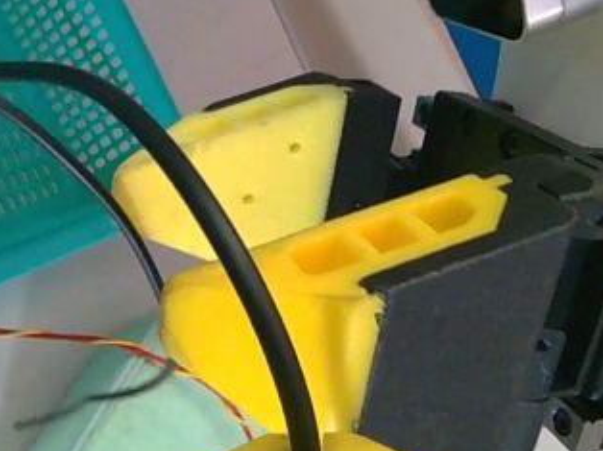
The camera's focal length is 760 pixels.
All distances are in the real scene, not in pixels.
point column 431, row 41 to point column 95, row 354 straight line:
46.5 centimetres
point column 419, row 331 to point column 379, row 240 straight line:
2.1 centimetres
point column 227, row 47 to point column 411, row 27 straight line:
19.8 centimetres
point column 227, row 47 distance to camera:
72.5 centimetres
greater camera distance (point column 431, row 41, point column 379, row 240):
point column 431, row 41
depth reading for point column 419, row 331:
12.0 centimetres
